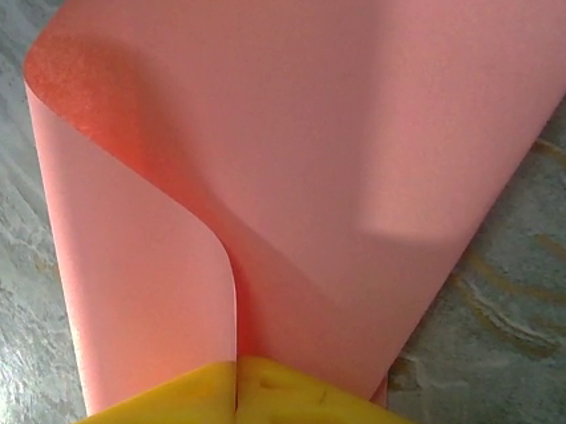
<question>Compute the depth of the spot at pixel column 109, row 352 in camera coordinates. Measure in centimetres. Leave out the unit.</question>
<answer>11.3</answer>
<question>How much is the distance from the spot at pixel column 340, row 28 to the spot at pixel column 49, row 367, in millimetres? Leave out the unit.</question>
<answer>110</answer>
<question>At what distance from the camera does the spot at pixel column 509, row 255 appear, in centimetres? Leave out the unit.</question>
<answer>7.7</answer>
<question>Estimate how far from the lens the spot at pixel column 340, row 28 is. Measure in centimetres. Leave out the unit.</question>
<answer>8.3</answer>
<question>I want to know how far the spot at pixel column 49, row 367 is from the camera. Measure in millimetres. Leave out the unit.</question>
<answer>131</answer>
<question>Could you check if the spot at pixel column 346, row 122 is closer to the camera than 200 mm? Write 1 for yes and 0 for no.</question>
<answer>1</answer>
